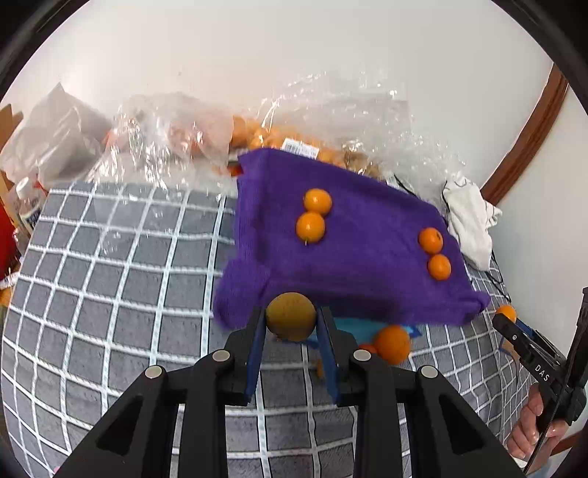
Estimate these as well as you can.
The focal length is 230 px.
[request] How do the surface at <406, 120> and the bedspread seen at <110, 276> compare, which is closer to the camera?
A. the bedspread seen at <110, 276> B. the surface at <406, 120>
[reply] A
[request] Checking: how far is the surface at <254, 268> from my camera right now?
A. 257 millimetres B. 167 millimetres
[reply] B
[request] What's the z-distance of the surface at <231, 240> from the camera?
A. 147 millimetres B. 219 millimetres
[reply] B
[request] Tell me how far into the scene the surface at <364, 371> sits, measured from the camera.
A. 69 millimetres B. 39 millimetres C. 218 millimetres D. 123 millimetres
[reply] A
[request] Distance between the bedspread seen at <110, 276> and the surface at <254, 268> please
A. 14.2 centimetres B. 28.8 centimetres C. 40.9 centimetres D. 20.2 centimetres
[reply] A
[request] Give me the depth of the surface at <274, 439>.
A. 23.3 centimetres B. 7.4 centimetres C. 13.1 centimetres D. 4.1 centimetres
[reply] C
